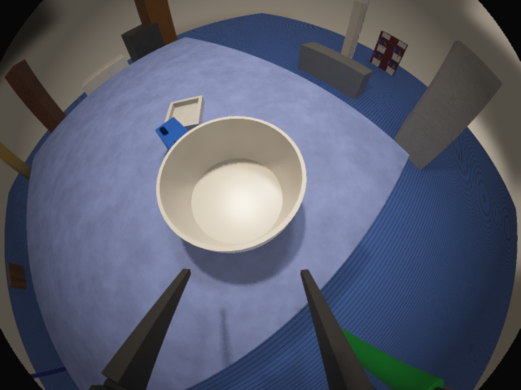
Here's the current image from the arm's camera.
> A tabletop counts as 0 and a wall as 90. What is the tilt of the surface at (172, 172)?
86 degrees.
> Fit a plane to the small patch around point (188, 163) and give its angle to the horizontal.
80 degrees.
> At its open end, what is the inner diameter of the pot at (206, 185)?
18.5 cm.
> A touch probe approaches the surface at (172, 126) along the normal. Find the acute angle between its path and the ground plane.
90 degrees.
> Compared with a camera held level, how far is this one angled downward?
67 degrees.
